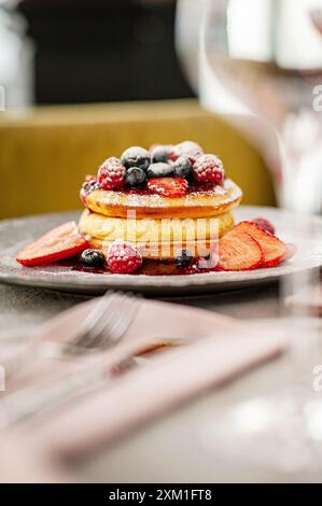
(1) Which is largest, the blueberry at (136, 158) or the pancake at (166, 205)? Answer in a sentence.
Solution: Between the pancake at (166, 205) and the blueberry at (136, 158), the bigger item is the pancake.
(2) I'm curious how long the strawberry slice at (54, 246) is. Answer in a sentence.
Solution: Physically, the strawberry slice at (54, 246) is about 4.6 centimeters in length.
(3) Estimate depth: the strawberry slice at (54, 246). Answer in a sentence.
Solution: The distance between the camera and the strawberry slice at (54, 246) comes out to 73.5 centimeters.
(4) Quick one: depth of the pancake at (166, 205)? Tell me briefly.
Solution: The depth of the pancake at (166, 205) is 73.8 centimeters.
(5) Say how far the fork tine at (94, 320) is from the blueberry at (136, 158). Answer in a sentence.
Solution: From the fork tine at (94, 320) to the blueberry at (136, 158) it is 22.8 centimeters.
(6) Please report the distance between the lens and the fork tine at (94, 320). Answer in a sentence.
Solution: The estimated depth of the fork tine at (94, 320) from the camera is 54.0 centimeters.
